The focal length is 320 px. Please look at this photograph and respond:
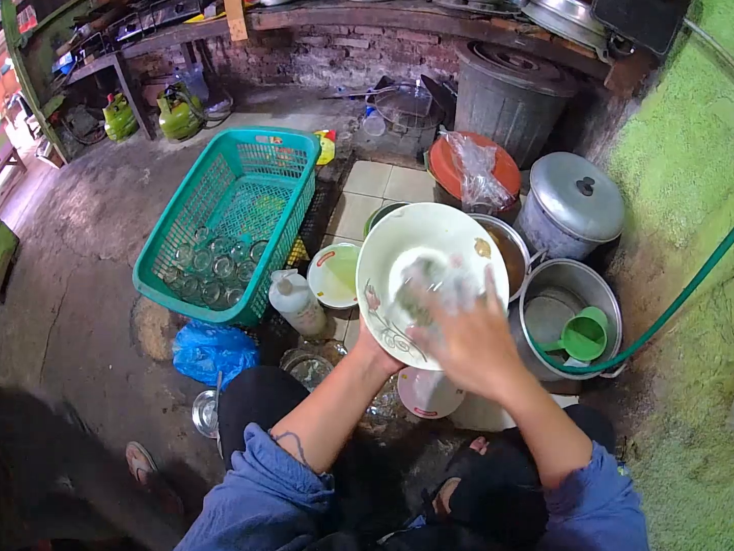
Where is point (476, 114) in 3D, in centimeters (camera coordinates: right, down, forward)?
(39.3, -59.7, 100.1)

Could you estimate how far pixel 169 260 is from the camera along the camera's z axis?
2.785 ft

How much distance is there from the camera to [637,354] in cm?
58.1

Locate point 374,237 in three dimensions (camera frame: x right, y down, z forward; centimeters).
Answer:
(0.8, -4.2, 35.3)

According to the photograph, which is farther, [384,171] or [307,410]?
[384,171]

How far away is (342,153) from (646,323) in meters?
1.212

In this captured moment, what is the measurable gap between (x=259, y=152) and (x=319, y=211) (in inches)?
12.61

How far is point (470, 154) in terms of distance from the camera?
891mm

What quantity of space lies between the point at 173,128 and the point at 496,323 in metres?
1.667

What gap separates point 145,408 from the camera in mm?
741

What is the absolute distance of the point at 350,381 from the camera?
347mm

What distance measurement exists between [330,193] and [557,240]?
2.531ft

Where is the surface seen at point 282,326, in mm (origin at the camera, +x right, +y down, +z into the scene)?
(-253, 151, 905)

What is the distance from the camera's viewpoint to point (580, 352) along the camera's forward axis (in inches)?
28.83

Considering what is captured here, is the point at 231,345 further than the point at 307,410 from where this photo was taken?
Yes

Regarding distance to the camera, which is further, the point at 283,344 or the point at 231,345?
the point at 283,344

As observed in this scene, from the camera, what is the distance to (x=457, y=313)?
34.8 centimetres

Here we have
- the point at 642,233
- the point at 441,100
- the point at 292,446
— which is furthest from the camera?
the point at 441,100

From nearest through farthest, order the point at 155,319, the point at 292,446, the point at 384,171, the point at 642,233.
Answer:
1. the point at 292,446
2. the point at 642,233
3. the point at 155,319
4. the point at 384,171

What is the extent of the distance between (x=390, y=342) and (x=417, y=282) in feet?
0.255

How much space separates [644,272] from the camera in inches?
24.18

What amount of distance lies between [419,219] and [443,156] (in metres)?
0.625

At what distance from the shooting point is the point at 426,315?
1.180 feet
